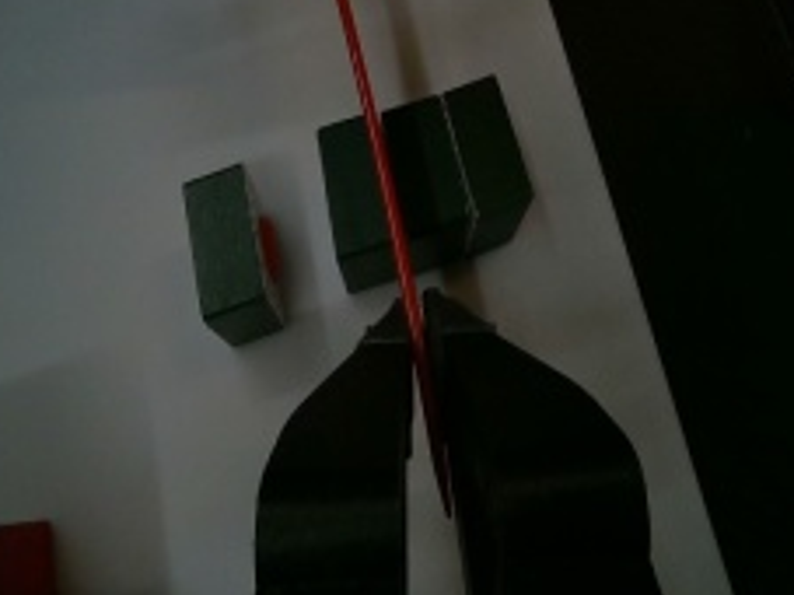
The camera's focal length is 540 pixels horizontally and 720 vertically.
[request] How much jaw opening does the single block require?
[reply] Around 2.2 cm
